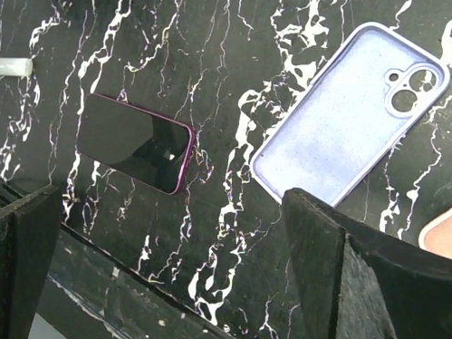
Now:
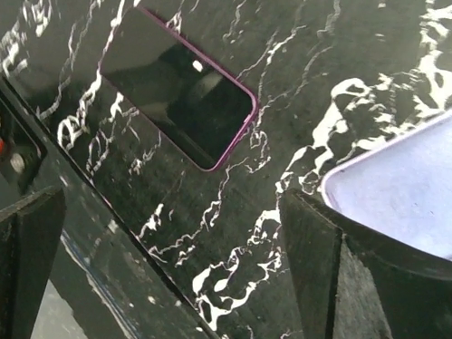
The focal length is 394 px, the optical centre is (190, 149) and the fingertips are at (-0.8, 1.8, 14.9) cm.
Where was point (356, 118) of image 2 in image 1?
[259, 116]
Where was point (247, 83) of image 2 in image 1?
[182, 120]
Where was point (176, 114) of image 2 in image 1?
[140, 160]
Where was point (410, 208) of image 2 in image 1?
[312, 162]
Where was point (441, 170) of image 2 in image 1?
[321, 129]
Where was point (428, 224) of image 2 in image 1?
[328, 168]
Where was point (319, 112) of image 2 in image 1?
[235, 121]
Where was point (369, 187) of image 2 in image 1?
[282, 159]
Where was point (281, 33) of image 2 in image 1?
[194, 78]
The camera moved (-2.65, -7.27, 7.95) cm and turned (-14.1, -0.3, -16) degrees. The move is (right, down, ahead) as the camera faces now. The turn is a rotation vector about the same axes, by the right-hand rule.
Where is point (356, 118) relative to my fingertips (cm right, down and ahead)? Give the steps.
In image 1: (259, 116)
Lens distortion: small
Corrected for the turn = (259, 116) rotated by (14.1, 0.3, 16) degrees = (285, 38)
Disparity in y = 38 − 118 = -80 px
Pixels from centre = 38 − 149 = -111 px
Depth = (focal length × move down − pixels from centre × move ahead) / disparity = (394 × (-7.27) − (-111) × 7.95) / (-80) = (-2864.38 − (-882.45)) / (-80) = -1981.93 / (-80) = 24.8 cm
Right of the camera = (x − centre x) × depth / focal length = (356 − 190) × 24.8 / 394 = 10.4 cm
Down from the camera = (y − centre y) × depth / focal length = (118 − 149) × 24.8 / 394 = -2.0 cm
Offset = (right, down, depth) − fingertips = (10.4, -2.0, 24.8) − (-0.8, 1.8, 14.9) = (11.2, -3.8, 9.9) cm
Is that point where the fingertips would close? no
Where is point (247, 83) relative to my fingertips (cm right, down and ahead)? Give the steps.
In image 1: (182, 120)
Lens distortion: small
Corrected for the turn = (182, 120) rotated by (14.1, 0.3, 16) degrees = (206, 19)
Disparity in y = 19 − 83 = -64 px
Pixels from centre = 19 − 149 = -130 px
Depth = (focal length × move down − pixels from centre × move ahead) / disparity = (394 × (-7.27) − (-130) × 7.95) / (-64) = (-2864.38 − (-1033.5)) / (-64) = -1830.88 / (-64) = 28.6 cm
Right of the camera = (x − centre x) × depth / focal length = (247 − 190) × 28.6 / 394 = 4.1 cm
Down from the camera = (y − centre y) × depth / focal length = (83 − 149) × 28.6 / 394 = -4.8 cm
Offset = (right, down, depth) − fingertips = (4.1, -4.8, 28.6) − (-0.8, 1.8, 14.9) = (4.9, -6.6, 13.7) cm
Is that point where the fingertips would close? no
